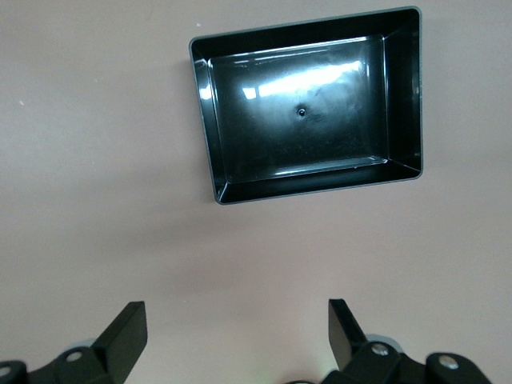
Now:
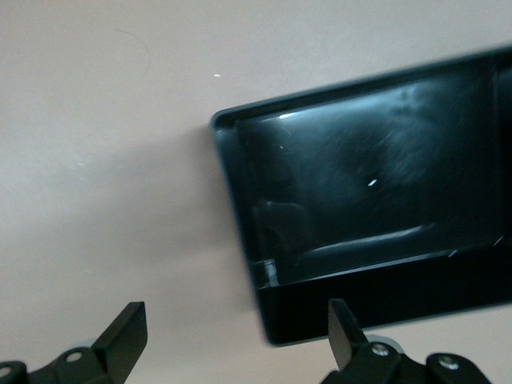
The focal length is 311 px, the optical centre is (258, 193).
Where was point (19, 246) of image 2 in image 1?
[44, 139]
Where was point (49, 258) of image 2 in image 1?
[65, 150]
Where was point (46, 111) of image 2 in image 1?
[75, 39]
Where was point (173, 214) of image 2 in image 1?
[160, 123]
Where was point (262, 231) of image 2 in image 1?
[223, 140]
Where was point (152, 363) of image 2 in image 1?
[135, 241]
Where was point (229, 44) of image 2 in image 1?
[208, 4]
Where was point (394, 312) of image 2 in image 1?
[305, 191]
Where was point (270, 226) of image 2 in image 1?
[228, 137]
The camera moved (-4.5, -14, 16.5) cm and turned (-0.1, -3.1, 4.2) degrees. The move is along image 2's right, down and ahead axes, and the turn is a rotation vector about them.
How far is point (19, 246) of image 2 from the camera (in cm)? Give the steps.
Match in image 1: (44, 139)
Lens distortion: small
With the camera's turn undone = (44, 139) rotated by (0.1, 3.1, -4.2) degrees = (65, 155)
Disparity in y = 155 − 246 = -91 px
Pixels from centre = 155 − 193 = -38 px
Depth = (focal length × move down − pixels from centre × move ahead) / disparity = (311 × (-14) − (-38) × 16.5) / (-91) = (-4354 − (-627)) / (-91) = -3727 / (-91) = 41.0 cm
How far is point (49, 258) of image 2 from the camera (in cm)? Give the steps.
Match in image 1: (65, 150)
Lens distortion: small
With the camera's turn undone = (65, 150) rotated by (0.1, 3.1, -4.2) degrees = (85, 164)
Disparity in y = 164 − 258 = -94 px
Pixels from centre = 164 − 193 = -29 px
Depth = (focal length × move down − pixels from centre × move ahead) / disparity = (311 × (-14) − (-29) × 16.5) / (-94) = (-4354 − (-478.5)) / (-94) = -3875.5 / (-94) = 41.2 cm
